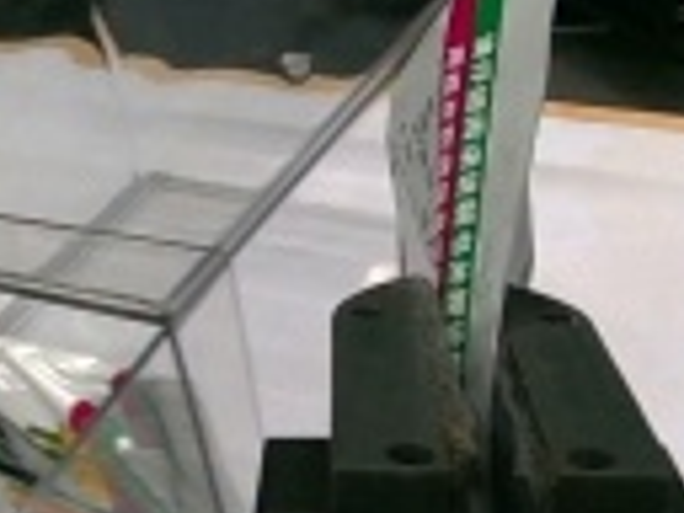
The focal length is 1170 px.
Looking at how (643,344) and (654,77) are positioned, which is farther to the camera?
(654,77)

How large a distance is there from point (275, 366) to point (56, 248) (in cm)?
5.2

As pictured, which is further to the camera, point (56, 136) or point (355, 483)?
point (56, 136)

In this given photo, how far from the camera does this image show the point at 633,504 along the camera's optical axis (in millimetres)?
78

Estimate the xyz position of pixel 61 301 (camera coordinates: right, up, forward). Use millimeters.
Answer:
(-51, -9, 213)

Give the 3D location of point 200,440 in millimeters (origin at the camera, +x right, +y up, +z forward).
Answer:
(-27, -36, 223)

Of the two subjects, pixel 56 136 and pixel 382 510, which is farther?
pixel 56 136

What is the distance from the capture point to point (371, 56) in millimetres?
380

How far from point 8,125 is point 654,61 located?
170.0 centimetres

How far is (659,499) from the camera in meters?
0.08

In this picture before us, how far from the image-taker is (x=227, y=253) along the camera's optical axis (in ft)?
0.71

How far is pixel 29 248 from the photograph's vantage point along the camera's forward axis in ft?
0.74

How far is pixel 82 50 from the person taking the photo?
1.352 ft

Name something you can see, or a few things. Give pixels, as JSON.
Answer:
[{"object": "sachet", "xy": [483, 136]}]

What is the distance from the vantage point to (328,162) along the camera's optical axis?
253mm

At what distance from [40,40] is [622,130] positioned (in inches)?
8.67

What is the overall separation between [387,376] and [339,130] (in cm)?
16.4

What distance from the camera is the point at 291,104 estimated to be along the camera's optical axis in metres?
0.41
